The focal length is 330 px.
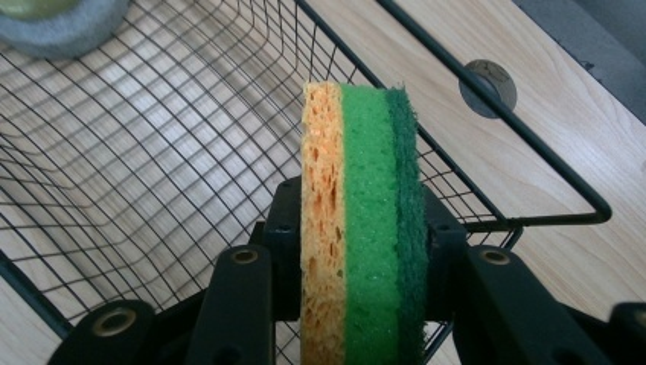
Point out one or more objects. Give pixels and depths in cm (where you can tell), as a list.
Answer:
- sponge [363,221]: 6.7 cm
- round metal disc [486,81]

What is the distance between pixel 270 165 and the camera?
207mm

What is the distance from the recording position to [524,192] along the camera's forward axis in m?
0.236

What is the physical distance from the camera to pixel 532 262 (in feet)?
0.738

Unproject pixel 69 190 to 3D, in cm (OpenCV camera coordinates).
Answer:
(-14.0, 0.5, 18.2)

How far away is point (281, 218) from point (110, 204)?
5.92 inches

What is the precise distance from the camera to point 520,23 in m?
0.270

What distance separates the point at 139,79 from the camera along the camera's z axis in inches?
8.07

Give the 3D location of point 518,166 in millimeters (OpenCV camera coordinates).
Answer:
(143, -11, 241)

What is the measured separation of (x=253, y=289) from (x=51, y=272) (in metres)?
0.169

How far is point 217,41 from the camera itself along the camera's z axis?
218mm

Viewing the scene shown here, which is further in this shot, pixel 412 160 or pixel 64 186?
pixel 64 186

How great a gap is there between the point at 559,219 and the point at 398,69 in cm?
15.8

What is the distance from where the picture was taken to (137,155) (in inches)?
7.66

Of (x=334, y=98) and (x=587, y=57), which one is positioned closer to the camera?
(x=334, y=98)

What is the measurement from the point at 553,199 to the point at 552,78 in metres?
0.101

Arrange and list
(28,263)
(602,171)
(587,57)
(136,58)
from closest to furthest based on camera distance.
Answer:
(28,263) → (136,58) → (602,171) → (587,57)

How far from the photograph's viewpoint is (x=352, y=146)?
71 millimetres
